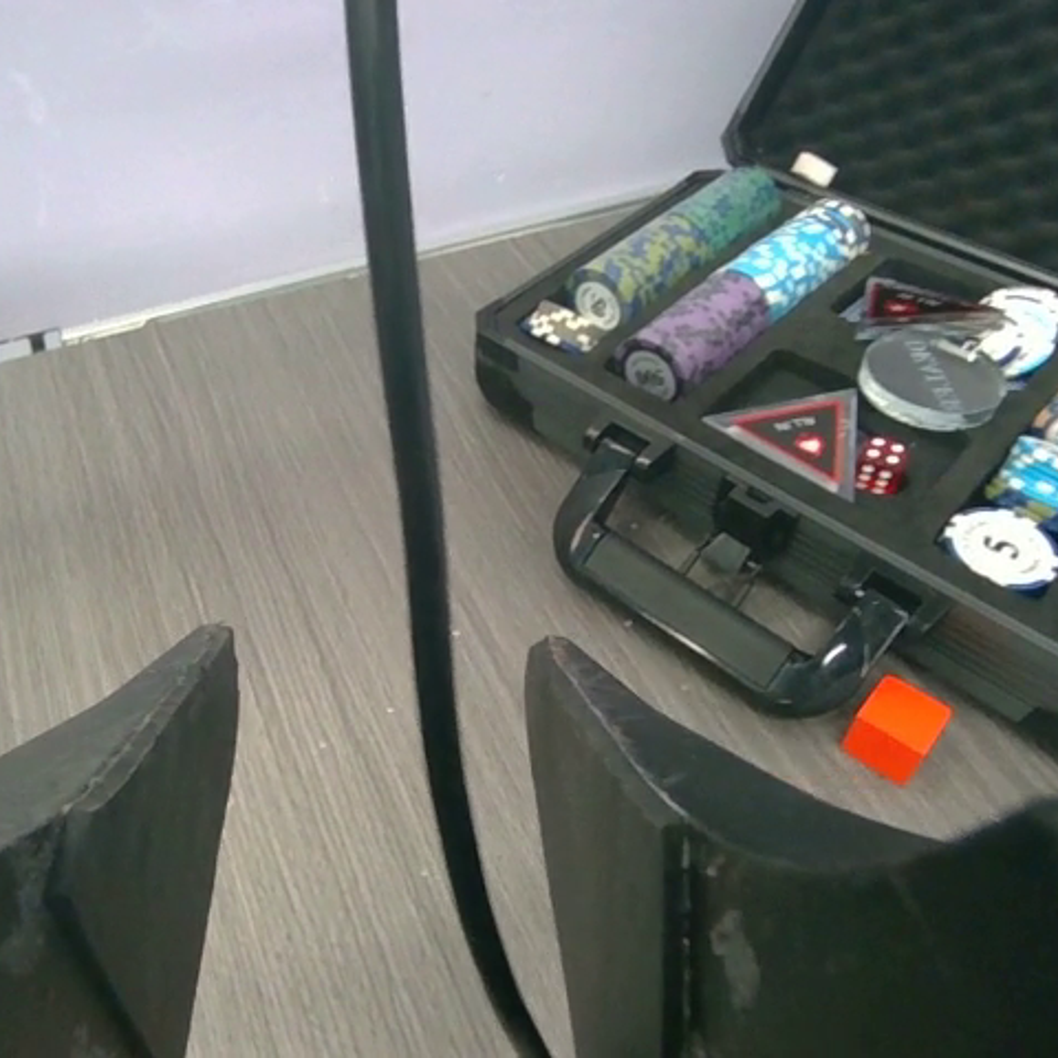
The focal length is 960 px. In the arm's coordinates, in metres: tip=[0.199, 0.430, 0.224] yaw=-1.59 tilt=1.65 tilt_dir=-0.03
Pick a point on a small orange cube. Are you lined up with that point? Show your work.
Small orange cube: pixel (898, 726)
Spot straight below the gripper: below the image
Error right in the image ~ 0.180 m
Error up in the image ~ 0.097 m
Image right, in the arm's axes = (cos(yaw), sin(yaw)) = (cos(-1.59), sin(-1.59)) = (-0.019, -1.000)
Image up, in the arm's axes = (-sin(yaw), cos(yaw)) = (1.000, -0.019)
Move = error right * image right + error up * image up = 0.180 * (-0.019, -1.000) + 0.097 * (1.000, -0.019) = (0.094, -0.182) m
Target = tip + move = (0.199, 0.430) + (0.094, -0.182) = (0.293, 0.248) m
Length of the move = sqrt(0.094**2 + (-0.182)**2) = 0.205 m
Lined up (within 0.02 m)? 0.205 >= 0.02, so no
